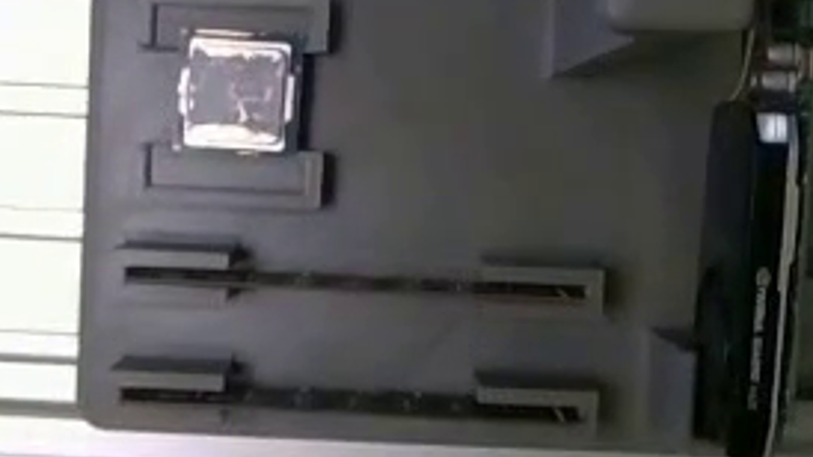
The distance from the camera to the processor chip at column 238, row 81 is 350 millimeters.
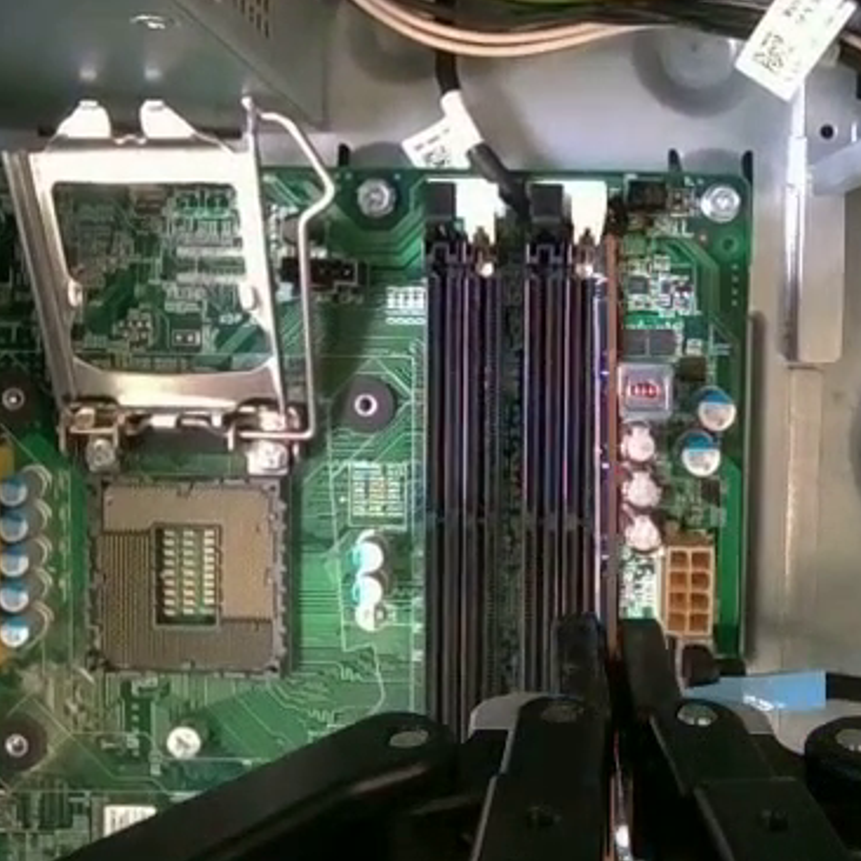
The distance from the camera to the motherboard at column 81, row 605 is 196 millimeters.
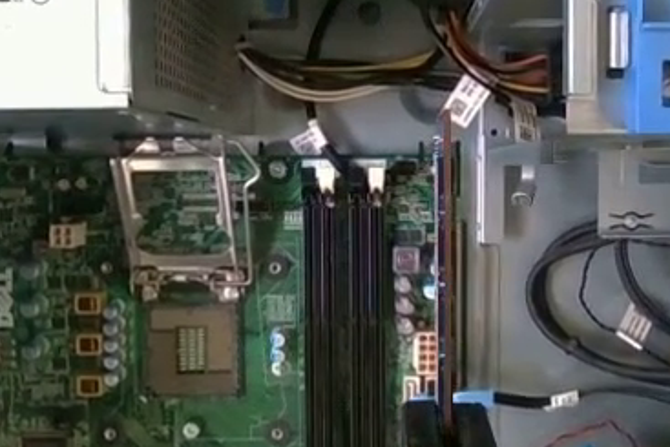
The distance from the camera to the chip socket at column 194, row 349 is 319 millimeters.
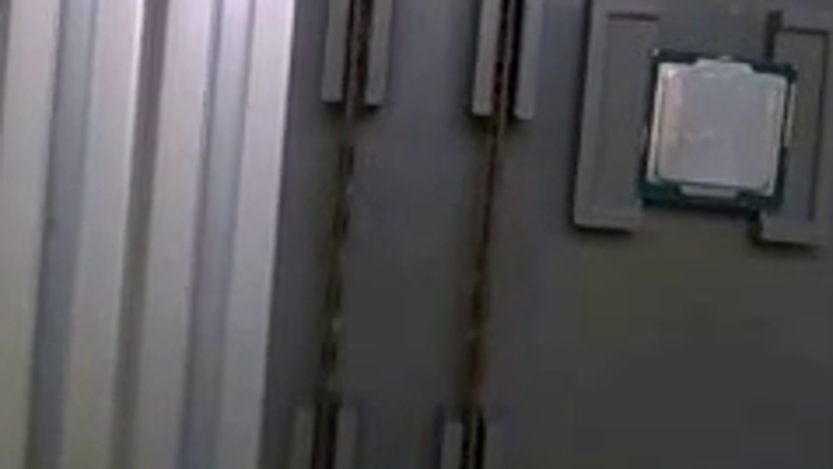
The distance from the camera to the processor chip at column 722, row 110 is 340 millimeters.
